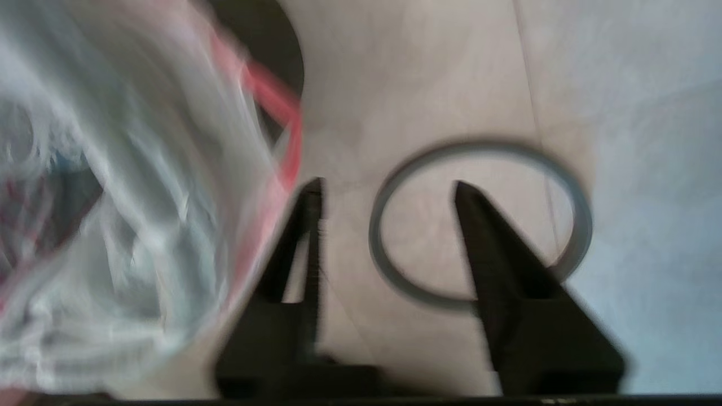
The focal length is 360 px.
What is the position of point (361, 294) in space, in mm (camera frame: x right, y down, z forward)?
(0, 126, 507)

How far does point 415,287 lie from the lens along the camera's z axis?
491 mm

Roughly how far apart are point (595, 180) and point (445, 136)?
0.17 m

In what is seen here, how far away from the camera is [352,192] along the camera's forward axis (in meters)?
0.42

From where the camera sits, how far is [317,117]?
37.3 cm

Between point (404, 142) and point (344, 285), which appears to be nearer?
point (404, 142)

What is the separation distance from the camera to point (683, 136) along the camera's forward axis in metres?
0.34

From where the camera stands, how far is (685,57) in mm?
300

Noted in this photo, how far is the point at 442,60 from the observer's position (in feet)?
1.06

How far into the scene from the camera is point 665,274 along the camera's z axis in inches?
17.04

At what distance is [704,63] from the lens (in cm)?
30.1

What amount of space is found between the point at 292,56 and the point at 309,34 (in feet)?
0.08

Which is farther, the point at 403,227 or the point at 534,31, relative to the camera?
the point at 403,227

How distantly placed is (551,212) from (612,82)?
14.7cm

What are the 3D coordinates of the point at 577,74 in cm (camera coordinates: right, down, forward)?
(19.2, -11.5, 31.7)

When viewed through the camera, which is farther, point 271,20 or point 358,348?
point 358,348

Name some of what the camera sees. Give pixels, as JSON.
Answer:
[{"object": "bag", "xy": [113, 225]}, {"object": "dark-grey hoop", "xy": [584, 225]}]

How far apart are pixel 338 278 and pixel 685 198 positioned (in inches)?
16.05
